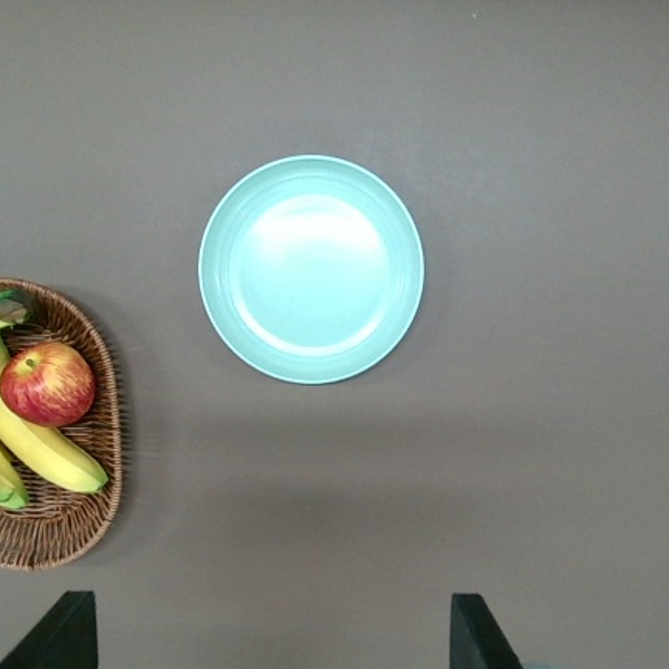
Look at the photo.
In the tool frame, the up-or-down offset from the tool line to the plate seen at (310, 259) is 5.3 inches up.
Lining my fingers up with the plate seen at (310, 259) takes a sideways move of 0.3 inches to the right.
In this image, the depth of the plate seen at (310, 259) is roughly 21.3 inches.
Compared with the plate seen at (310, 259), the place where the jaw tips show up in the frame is lower.
